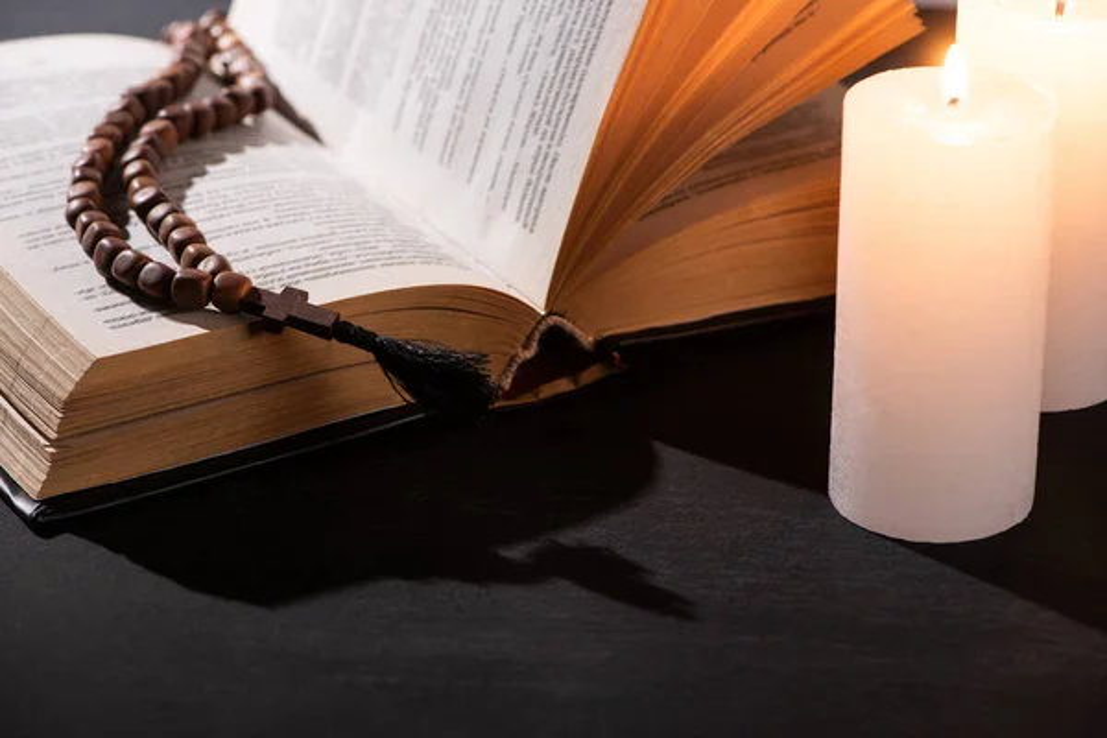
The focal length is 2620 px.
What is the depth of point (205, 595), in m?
0.70
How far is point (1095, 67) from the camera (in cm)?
73.2
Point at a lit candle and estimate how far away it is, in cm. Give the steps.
Pixel: (941, 303)
Edges: (930, 539), (952, 52)
Size in the image = √((952 - 930)² + (539 - 52)²) = 487 px
True size ≈ 12.8 cm
Distance = focal length × true size / size in the image = 2620 × 12.8 / 487 = 68.9 cm
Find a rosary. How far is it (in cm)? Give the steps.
Pixel: (190, 248)
Edges: (113, 107), (478, 414)
Size in the image = √((478 - 113)² + (414 - 107)²) = 477 px
True size ≈ 14.7 cm
Distance = focal length × true size / size in the image = 2620 × 14.7 / 477 = 80.7 cm
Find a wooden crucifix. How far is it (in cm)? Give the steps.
Pixel: (288, 312)
Edges: (242, 299), (334, 323)
Size in the image = √((334 - 242)² + (323 - 299)²) = 95 px
True size ≈ 2.7 cm
Distance = focal length × true size / size in the image = 2620 × 2.7 / 95 = 74.5 cm
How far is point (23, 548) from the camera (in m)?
0.72
